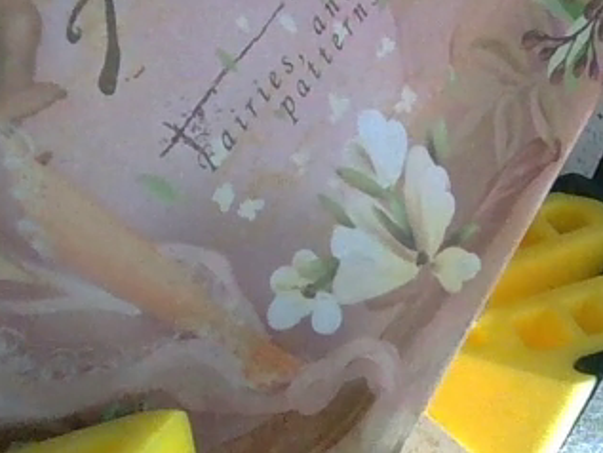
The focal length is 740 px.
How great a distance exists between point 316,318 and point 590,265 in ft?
0.298

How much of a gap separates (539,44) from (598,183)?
0.090 m

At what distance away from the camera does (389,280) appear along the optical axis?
0.374 feet

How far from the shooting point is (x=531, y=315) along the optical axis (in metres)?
0.154

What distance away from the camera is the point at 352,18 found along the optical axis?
106 millimetres

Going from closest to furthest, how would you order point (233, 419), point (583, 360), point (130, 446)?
point (130, 446)
point (233, 419)
point (583, 360)

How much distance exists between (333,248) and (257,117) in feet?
0.074

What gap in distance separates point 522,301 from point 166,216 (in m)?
0.090

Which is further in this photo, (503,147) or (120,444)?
(503,147)

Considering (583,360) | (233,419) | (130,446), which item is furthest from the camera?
(583,360)

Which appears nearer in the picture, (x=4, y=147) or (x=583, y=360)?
(x=4, y=147)

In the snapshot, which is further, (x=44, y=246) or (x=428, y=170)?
(x=428, y=170)

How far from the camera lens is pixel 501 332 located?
5.98 inches

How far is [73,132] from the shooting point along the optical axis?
0.294 feet

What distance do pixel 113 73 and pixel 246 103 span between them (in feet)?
0.057

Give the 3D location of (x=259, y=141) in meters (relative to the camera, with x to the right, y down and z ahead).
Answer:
(-0.005, -0.011, 0.101)

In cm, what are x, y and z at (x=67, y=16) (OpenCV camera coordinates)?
(-2.7, -2.4, 8.8)

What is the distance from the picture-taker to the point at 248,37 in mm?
99

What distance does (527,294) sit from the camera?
0.549 ft

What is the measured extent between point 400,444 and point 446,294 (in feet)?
0.080

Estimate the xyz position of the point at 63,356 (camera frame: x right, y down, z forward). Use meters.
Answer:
(-0.028, 0.015, 0.092)

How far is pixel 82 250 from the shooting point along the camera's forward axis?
0.300ft

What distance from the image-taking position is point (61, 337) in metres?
0.092
